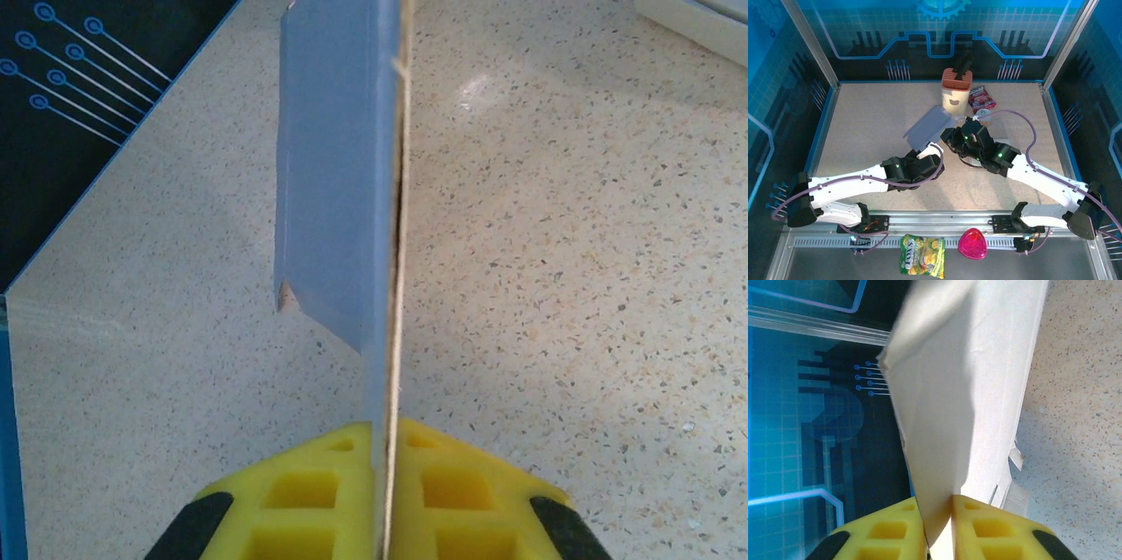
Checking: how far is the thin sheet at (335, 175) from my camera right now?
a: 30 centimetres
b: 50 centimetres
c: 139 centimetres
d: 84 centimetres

a

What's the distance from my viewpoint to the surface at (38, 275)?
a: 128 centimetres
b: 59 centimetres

b

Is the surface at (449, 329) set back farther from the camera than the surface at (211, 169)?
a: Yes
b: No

b

